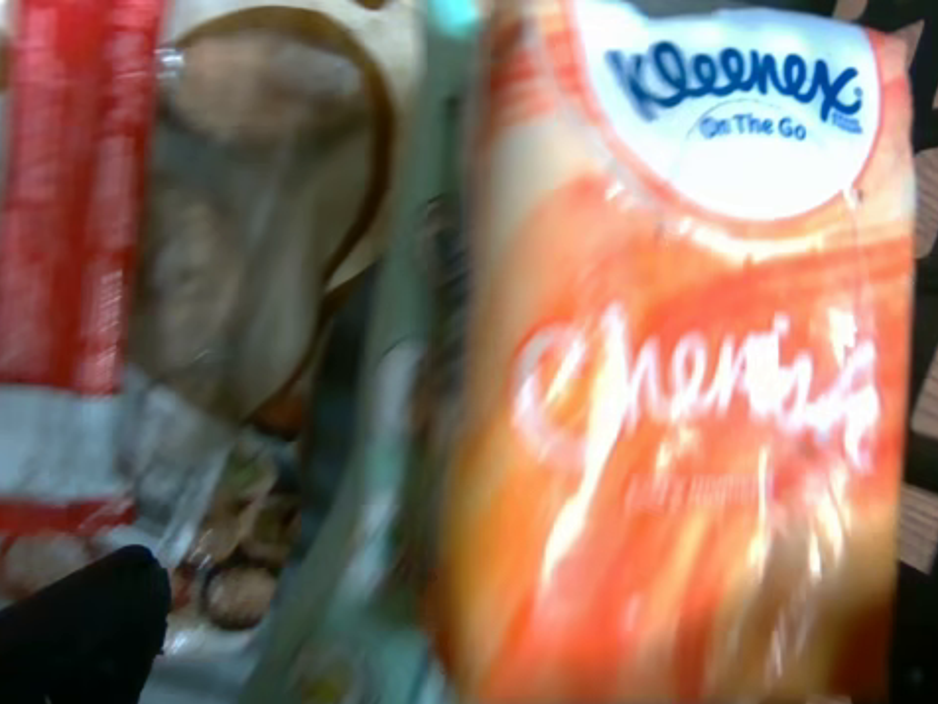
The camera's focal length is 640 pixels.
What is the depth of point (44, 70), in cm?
13.3
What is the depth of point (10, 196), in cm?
13.3
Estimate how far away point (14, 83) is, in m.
0.13
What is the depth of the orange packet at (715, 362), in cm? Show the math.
Physical size ≈ 4.8 cm
Edge pixels: (467, 347), (908, 374)
Size in the image = √((908 − 467)² + (374 − 347)²) = 442 px
Distance = focal length × physical size / size in the image = 640 × 4.8 / 442 = 7.0 cm
